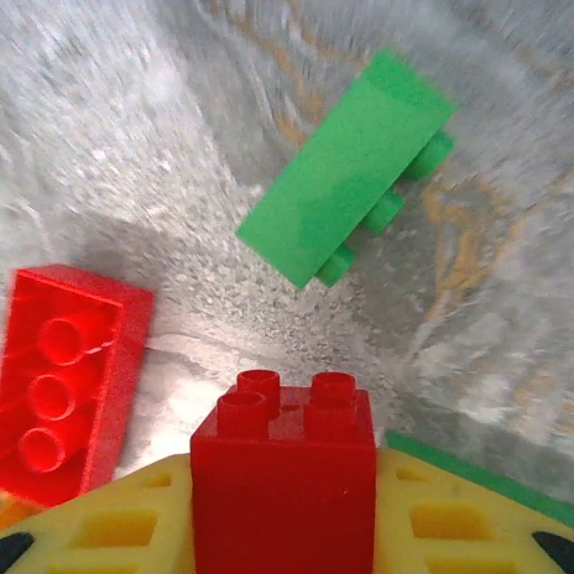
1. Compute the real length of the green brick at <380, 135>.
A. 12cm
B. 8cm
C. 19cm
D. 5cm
D
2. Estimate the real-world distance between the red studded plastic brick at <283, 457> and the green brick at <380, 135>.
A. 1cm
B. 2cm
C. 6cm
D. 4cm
C
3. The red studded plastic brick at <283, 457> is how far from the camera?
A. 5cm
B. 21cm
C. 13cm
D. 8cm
D
